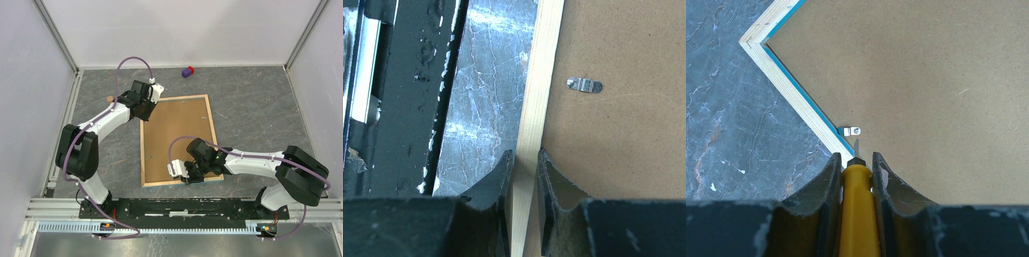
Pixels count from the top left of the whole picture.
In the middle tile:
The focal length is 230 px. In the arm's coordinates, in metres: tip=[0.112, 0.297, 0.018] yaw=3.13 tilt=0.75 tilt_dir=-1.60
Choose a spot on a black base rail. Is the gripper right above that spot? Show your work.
Black base rail: at (399, 80)
Spot straight below the gripper: (526, 155)
Error right in the picture ≈ -0.086 m
Error up in the picture ≈ 0.049 m
Picture right, in the arm's axes = (cos(yaw), sin(yaw)) = (cos(3.13), sin(3.13)) = (-1.000, 0.012)
Picture up, in the arm's axes = (-sin(yaw), cos(yaw)) = (-0.012, -1.000)
Move = error right × picture right + error up × picture up = -0.086 × (-1.000, 0.012) + 0.049 × (-0.012, -1.000) = (0.085, -0.050) m
Target = tip + move = (0.112, 0.297) + (0.085, -0.050) = (0.197, 0.247) m
Length of the move = √(0.085² + (-0.050)²) = 0.099 m
Lined up (within 0.02 m)? 0.099 ≥ 0.02, so no
